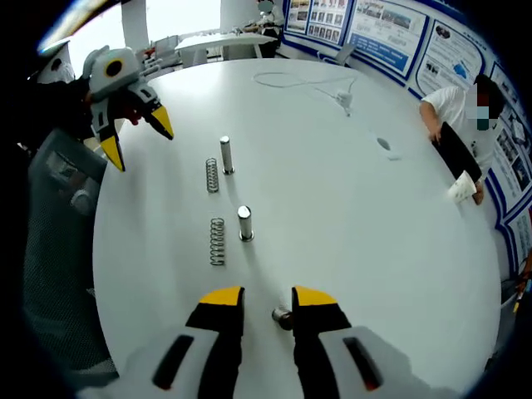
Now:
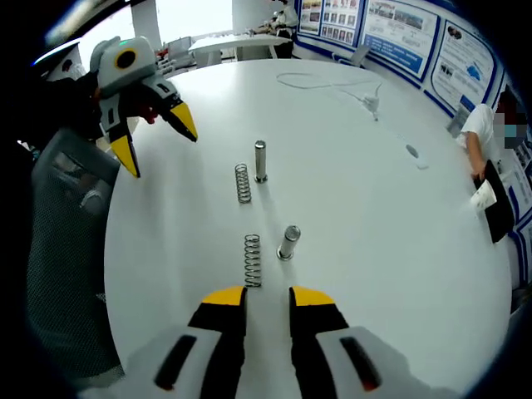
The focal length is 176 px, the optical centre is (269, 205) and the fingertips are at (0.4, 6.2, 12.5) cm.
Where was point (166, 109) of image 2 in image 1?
[148, 112]
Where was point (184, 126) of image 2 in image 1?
[163, 127]
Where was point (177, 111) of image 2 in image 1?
[157, 114]
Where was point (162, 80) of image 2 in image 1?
[145, 85]
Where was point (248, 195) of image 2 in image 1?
[217, 186]
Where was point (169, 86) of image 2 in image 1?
[150, 92]
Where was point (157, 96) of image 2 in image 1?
[140, 100]
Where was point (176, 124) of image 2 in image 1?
[156, 125]
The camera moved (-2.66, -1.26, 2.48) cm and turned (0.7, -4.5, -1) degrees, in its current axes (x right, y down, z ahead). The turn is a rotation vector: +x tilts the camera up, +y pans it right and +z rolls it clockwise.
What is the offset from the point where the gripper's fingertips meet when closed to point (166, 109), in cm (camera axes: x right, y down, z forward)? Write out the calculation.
Match in image 1: (148, 112)
Lens distortion: too large to triangulate
Depth by eye: about 14.3 cm
Right of the camera: about -10.9 cm
Down from the camera: about -10.3 cm
Offset = (right, down, depth) - fingertips = (-10.9, -10.3, 14.3) - (0.4, 6.2, 12.5) = (-11.3, -16.5, 1.8) cm
Is that point where the fingertips would close? no
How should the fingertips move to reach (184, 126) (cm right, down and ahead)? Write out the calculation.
Match in image 1: (163, 127)
Lens distortion: too large to triangulate
Depth by eye: about 14.9 cm
Right of the camera: about -8.4 cm
Down from the camera: about -7.9 cm
Offset = (right, down, depth) - fingertips = (-8.4, -7.9, 14.9) - (0.4, 6.2, 12.5) = (-8.8, -14.1, 2.4) cm
Is that point where the fingertips would close? no
